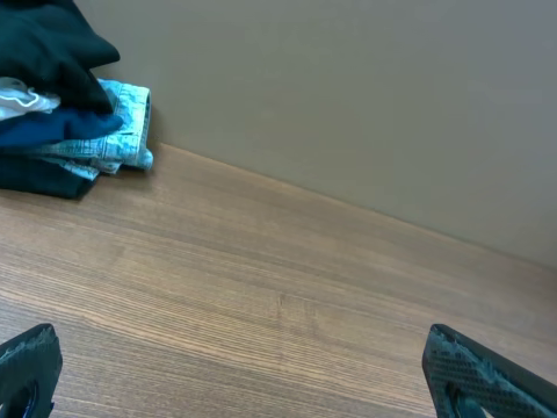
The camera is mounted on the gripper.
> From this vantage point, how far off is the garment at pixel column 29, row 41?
About 13.6 in
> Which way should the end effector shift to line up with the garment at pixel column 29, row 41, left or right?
Left
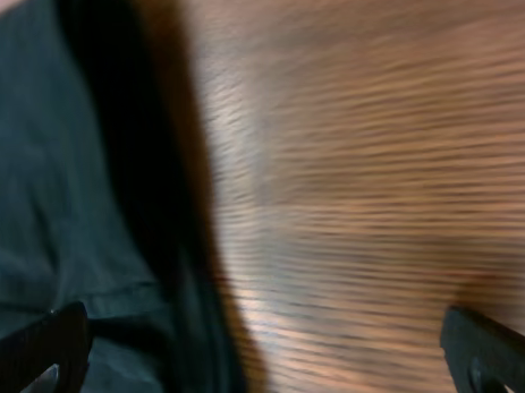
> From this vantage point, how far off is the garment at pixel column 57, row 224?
About 5.6 in
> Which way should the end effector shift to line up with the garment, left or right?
Left
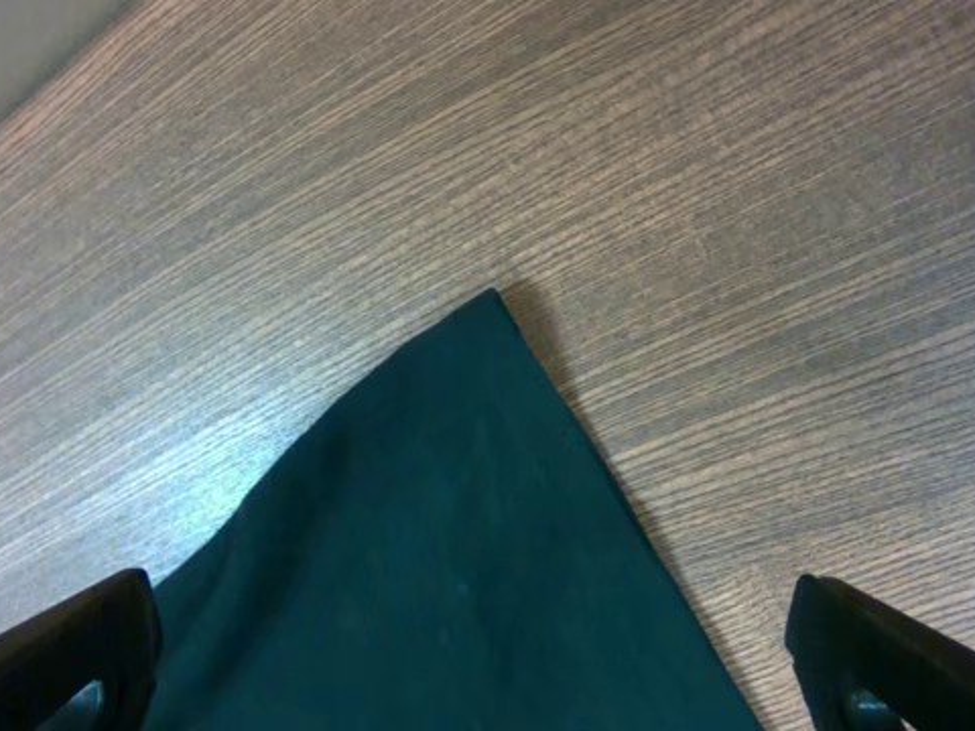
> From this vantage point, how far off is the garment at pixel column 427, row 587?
About 8.8 in
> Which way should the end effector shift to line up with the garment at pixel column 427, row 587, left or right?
Left
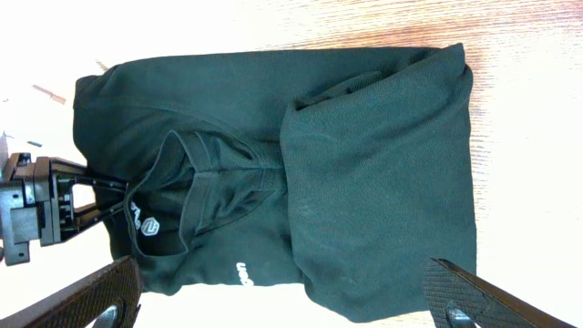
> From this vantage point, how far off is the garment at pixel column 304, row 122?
About 7.9 in
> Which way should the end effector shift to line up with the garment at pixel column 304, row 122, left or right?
Right
